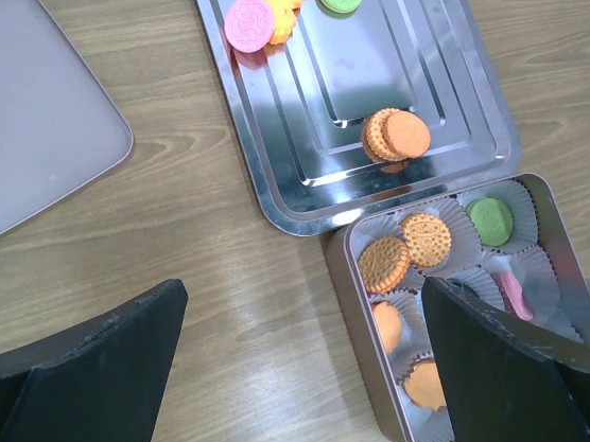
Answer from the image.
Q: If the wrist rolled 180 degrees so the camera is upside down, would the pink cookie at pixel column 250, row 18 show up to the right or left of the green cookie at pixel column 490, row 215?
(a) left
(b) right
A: (b) right
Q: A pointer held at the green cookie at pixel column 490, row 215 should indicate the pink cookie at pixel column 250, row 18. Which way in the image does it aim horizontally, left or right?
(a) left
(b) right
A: (a) left
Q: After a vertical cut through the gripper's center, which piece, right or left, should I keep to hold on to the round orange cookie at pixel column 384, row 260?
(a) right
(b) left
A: (a) right
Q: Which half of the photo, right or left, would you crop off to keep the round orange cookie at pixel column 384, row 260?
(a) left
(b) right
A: (a) left
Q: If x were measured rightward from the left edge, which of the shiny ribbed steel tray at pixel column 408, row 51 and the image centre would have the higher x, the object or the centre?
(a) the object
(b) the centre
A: (a) the object
